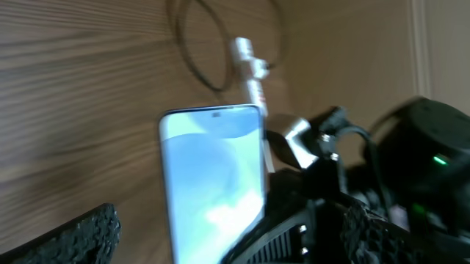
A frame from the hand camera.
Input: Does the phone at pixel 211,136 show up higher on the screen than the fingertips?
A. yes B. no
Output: A
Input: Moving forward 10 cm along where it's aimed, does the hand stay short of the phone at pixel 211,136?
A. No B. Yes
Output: A
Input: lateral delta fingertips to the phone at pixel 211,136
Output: 0.6 in left
